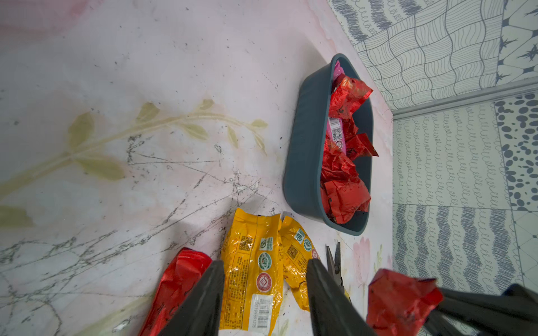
From the yellow bag at (x=253, y=262) to point (x=398, y=286) it is 12.5cm.
The 3D distance between point (x=153, y=249) and point (x=252, y=217) comes to 9.4cm.
The camera sees point (x=163, y=100) at a depth of 17.1cm.
Looking through the camera, the yellow bag at (x=253, y=262) is about 18.7cm away.
The depth of point (x=172, y=175) is 17.1cm.
Point (x=252, y=217) sits 20.5cm from the camera.
In the depth comparison of point (x=153, y=249) and point (x=67, y=105), the closer one is point (x=67, y=105).
